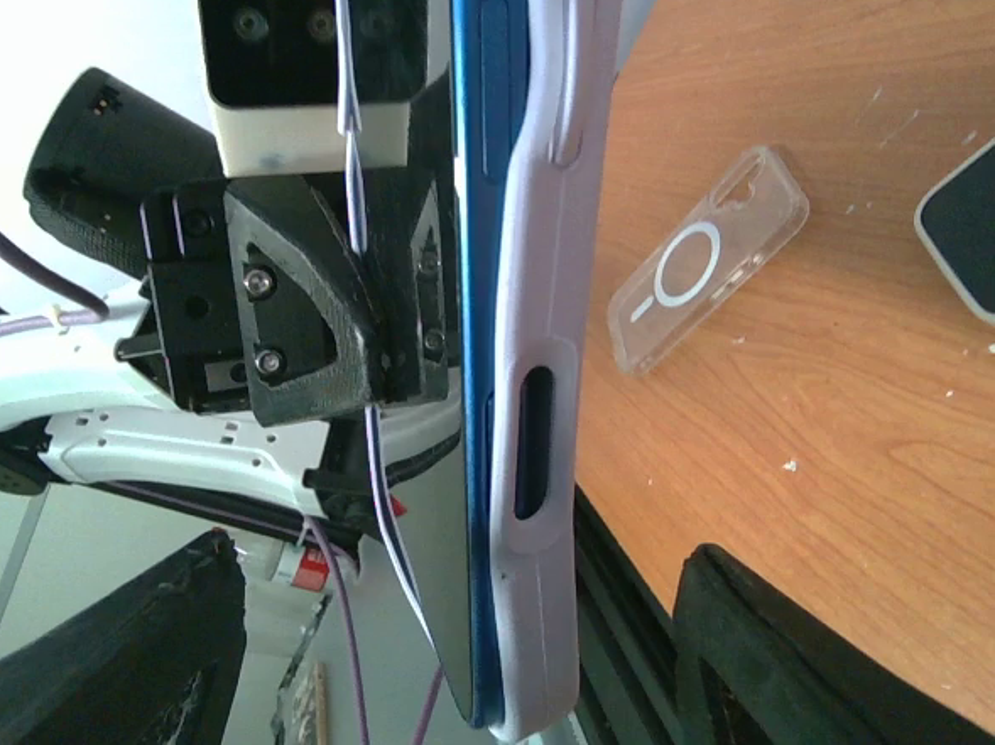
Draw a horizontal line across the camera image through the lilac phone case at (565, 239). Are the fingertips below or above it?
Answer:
In the camera image, the fingertips are below the lilac phone case at (565, 239).
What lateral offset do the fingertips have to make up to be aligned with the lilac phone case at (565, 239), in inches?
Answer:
I'd say 0.4 inches right.
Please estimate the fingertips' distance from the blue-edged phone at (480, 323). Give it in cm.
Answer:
Around 4.1 centimeters to the blue-edged phone at (480, 323).
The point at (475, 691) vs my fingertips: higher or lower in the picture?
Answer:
The point at (475, 691) is lower in the picture.
